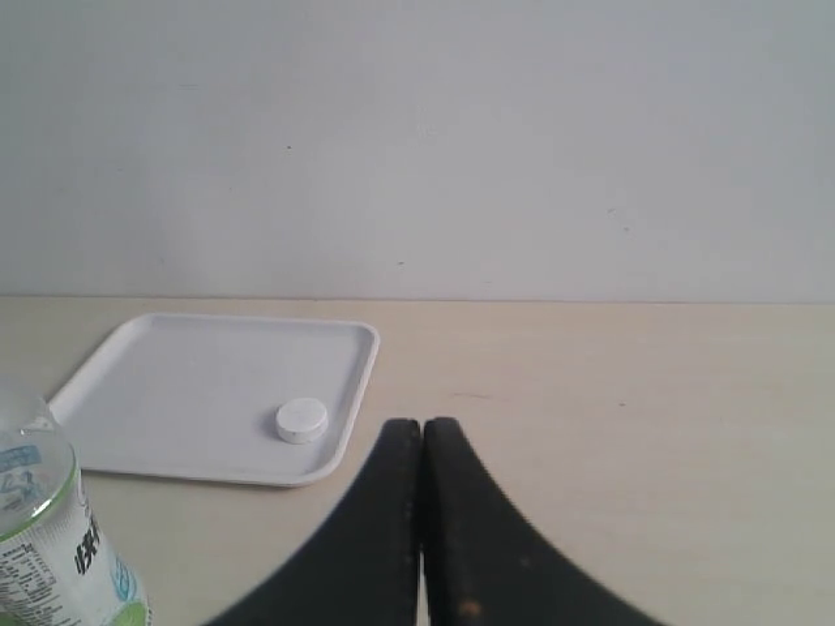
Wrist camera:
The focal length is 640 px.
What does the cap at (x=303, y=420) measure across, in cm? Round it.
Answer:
4 centimetres
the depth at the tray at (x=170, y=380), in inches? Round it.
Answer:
23 inches
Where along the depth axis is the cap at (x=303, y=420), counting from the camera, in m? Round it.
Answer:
0.50 metres
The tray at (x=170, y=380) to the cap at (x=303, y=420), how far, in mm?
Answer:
149 millimetres
